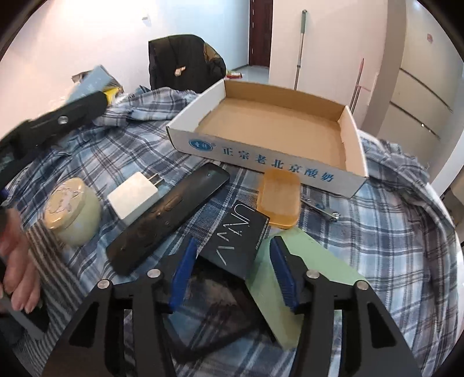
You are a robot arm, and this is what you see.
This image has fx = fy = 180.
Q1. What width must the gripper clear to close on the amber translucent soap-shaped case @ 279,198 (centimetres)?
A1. 4.1cm.

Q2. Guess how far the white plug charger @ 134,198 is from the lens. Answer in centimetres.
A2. 15.8cm.

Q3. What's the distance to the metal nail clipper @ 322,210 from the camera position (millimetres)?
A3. 169mm.

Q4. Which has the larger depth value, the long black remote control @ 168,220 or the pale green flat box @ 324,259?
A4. The long black remote control.

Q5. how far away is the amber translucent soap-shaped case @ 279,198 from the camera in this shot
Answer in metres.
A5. 0.159m.

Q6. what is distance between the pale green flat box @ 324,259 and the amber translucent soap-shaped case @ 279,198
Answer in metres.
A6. 0.068m.

